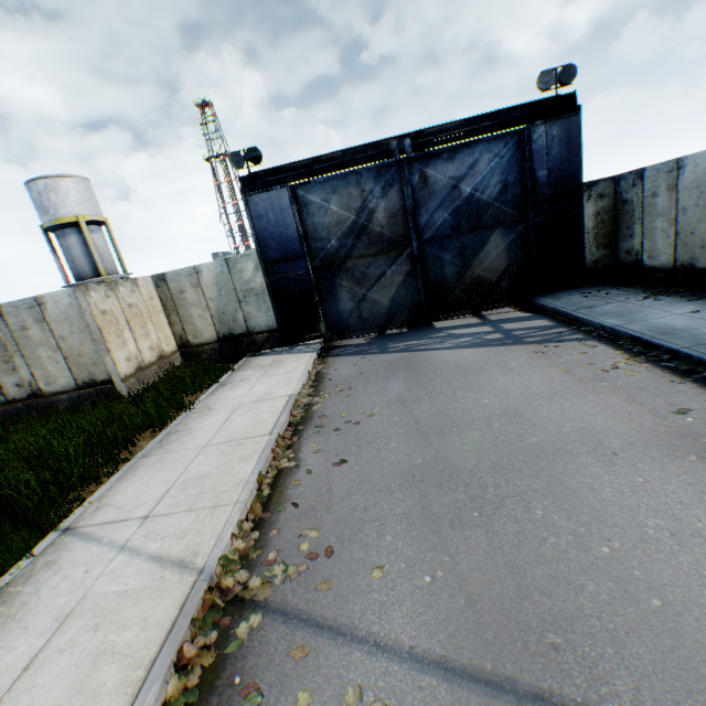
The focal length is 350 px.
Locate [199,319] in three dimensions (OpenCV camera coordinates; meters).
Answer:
(-5.86, -1.28, 13.44)

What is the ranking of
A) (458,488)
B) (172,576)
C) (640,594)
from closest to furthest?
(640,594)
(172,576)
(458,488)

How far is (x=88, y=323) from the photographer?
10.2 metres

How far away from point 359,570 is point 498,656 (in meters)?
1.45

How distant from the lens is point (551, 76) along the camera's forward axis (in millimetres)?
10953

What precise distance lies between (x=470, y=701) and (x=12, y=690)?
3895 millimetres

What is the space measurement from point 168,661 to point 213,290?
1177 centimetres

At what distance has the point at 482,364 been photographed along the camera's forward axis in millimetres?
8289

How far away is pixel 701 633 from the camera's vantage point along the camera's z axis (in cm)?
261

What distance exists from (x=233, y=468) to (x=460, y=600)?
3.98 metres

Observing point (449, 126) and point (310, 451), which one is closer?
point (310, 451)

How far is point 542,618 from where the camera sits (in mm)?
2928

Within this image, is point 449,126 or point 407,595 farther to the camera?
point 449,126

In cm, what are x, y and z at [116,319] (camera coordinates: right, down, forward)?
(-733, -104, 1094)

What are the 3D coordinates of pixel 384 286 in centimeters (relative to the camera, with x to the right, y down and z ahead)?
(114, -243, 1285)

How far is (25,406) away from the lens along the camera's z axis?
11.0 meters

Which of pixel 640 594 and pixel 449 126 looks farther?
pixel 449 126

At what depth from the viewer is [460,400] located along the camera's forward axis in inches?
268

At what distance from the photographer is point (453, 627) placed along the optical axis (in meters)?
3.01

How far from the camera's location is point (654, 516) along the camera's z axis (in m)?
3.59

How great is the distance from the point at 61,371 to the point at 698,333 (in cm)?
1609

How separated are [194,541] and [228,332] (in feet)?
33.0

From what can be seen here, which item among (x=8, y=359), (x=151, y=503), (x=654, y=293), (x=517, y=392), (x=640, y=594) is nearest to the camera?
(x=640, y=594)
